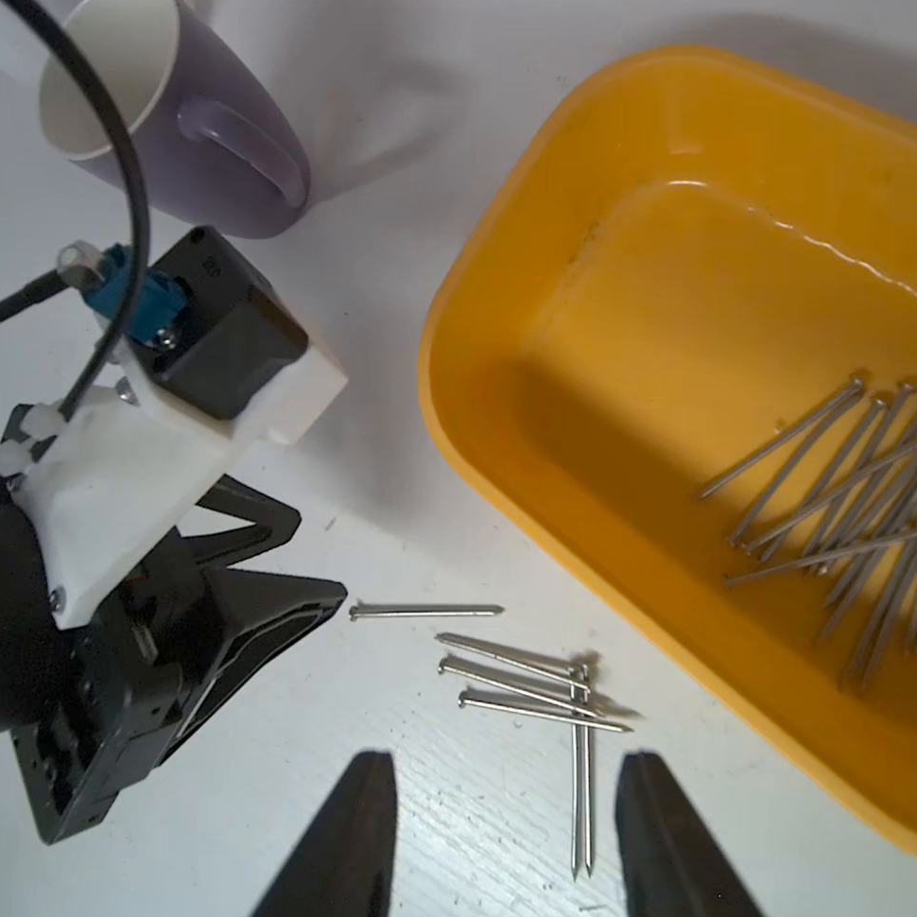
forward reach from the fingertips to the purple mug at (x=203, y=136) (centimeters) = 22.4
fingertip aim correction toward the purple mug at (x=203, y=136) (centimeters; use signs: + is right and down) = (-12.8, -6.8)
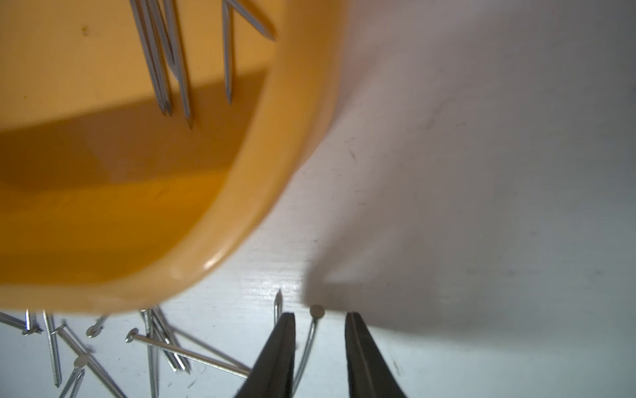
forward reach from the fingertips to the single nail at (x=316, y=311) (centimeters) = 0.8
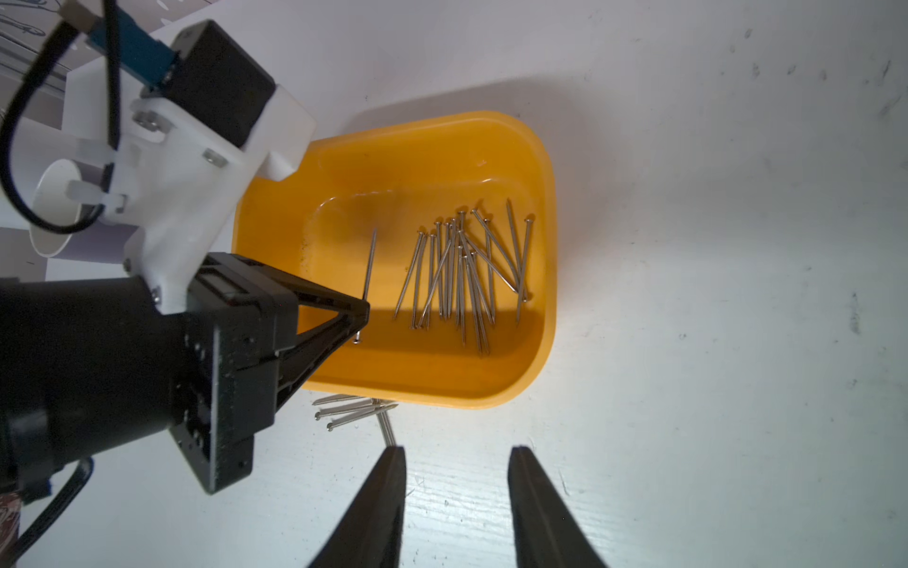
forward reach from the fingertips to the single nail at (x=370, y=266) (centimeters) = 19.2
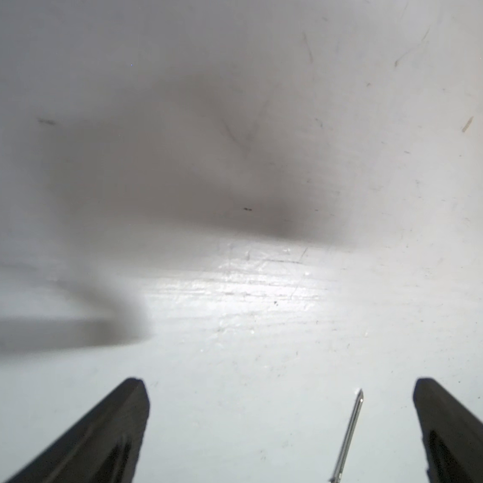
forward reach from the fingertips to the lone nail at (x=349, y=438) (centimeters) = 4.5
